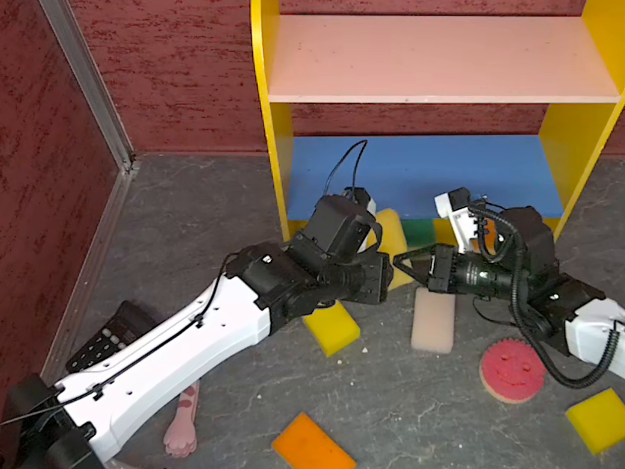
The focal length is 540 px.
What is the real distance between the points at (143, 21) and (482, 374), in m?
0.883
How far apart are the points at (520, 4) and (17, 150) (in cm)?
89.8
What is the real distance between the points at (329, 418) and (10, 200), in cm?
62.3
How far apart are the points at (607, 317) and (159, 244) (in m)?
0.835
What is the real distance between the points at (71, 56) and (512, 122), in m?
0.913
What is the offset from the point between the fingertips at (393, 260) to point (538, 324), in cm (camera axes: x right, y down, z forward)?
15.7, 5.8, -16.8
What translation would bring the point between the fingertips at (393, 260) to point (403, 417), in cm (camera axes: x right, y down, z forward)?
2.0, 26.0, 7.5
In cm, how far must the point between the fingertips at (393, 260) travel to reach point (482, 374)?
27.5
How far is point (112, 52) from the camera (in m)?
1.073
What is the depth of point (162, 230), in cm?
110.6
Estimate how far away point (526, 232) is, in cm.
63.2
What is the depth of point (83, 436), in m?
0.404
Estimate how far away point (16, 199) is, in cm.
88.7
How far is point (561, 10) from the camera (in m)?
0.985
